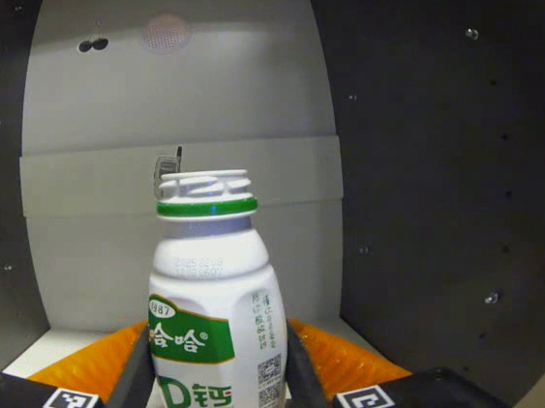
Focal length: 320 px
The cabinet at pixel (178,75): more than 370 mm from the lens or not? nope
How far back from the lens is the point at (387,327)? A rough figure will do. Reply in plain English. 250 mm, roughly.
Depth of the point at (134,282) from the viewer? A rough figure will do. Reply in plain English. The depth is 299 mm.
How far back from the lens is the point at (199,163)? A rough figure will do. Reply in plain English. It's 302 mm away.
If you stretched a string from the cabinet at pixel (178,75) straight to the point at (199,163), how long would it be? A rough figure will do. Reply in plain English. Best guess: 113 mm.
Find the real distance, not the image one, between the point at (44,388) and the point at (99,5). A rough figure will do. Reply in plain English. Approximately 420 mm.
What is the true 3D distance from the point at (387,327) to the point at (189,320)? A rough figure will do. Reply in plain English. Roughly 221 mm.
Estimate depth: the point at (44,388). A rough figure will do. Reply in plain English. About 61 mm from the camera.
